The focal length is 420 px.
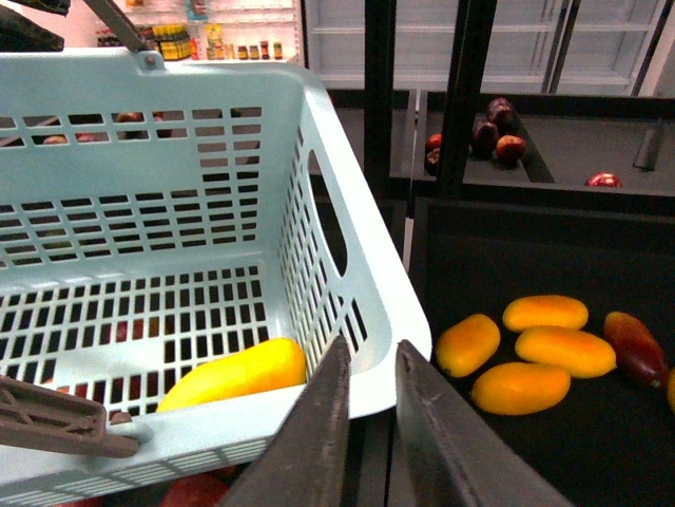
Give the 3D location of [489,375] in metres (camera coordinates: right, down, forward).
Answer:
(0.192, 0.147, 0.527)

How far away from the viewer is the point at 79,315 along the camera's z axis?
0.388m

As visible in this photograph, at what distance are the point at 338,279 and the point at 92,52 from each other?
0.242 m

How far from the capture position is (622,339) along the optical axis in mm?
573

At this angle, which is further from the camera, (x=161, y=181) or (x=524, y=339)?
(x=524, y=339)

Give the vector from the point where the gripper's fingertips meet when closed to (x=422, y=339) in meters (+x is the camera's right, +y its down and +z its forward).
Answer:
(0.027, 0.011, 0.074)

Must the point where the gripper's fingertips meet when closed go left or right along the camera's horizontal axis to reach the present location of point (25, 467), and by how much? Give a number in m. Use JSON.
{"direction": "left", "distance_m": 0.109}

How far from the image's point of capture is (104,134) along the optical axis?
1.097 ft

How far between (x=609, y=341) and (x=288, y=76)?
0.569m

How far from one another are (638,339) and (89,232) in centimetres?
67.1

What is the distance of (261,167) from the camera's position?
0.372 m

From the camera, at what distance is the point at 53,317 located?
37.9cm

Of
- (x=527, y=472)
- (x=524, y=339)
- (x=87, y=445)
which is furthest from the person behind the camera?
(x=524, y=339)

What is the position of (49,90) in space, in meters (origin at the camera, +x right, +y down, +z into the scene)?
(-0.207, -0.121, 0.298)

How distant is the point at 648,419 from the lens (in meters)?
0.512

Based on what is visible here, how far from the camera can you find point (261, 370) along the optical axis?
309 mm

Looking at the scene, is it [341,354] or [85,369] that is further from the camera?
[85,369]

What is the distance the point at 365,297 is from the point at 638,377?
1.699ft

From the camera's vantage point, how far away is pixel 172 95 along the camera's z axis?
1.045 feet

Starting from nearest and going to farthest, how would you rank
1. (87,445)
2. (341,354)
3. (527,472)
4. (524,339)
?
1. (527,472)
2. (341,354)
3. (87,445)
4. (524,339)

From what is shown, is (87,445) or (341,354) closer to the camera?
(341,354)

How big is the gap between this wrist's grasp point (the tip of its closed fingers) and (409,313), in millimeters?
87

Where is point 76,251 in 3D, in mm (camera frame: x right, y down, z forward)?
(-244, -6, 388)

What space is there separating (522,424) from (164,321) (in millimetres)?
435

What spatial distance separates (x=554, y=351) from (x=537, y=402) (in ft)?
0.281

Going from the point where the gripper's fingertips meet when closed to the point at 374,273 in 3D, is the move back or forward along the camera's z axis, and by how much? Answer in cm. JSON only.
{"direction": "forward", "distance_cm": 9.8}

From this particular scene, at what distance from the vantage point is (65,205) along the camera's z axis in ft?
1.222
